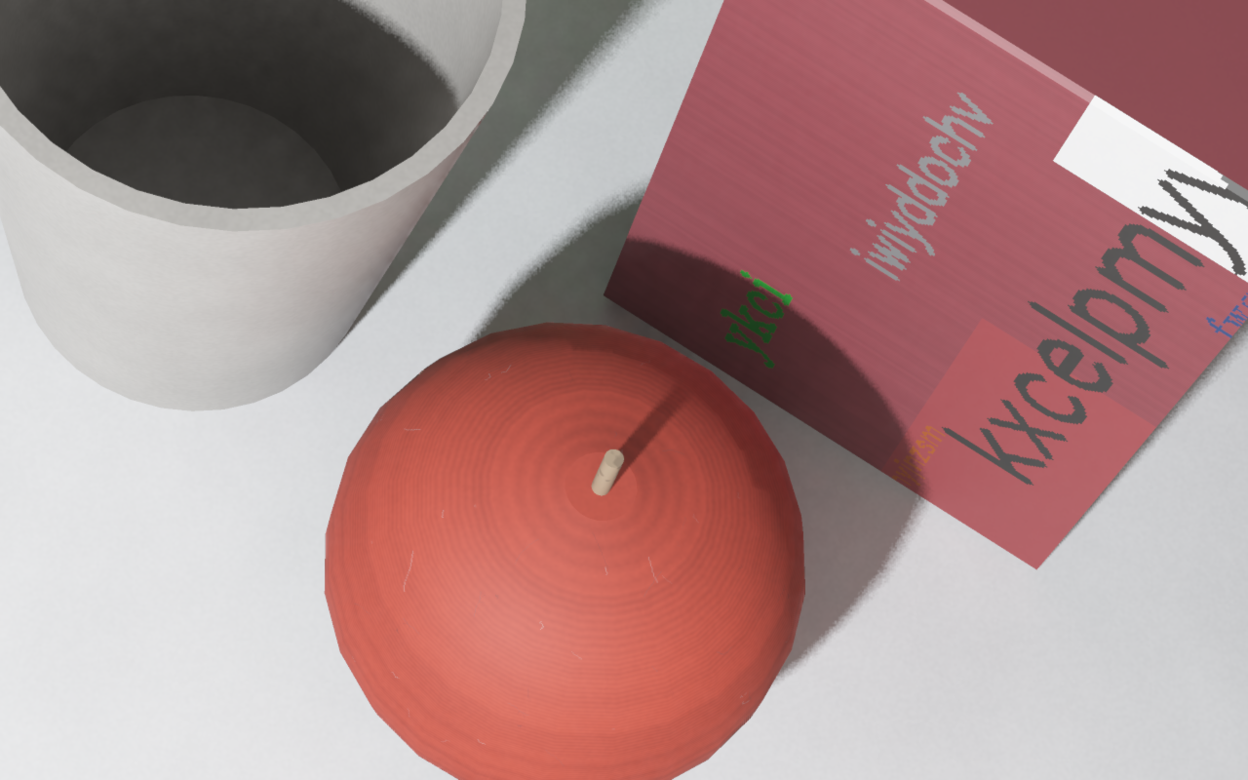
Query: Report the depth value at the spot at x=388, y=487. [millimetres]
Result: Approx. 469 mm
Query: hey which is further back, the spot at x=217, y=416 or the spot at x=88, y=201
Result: The spot at x=217, y=416
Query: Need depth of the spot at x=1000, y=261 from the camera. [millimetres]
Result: Approx. 467 mm
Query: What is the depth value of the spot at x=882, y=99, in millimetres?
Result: Approx. 450 mm
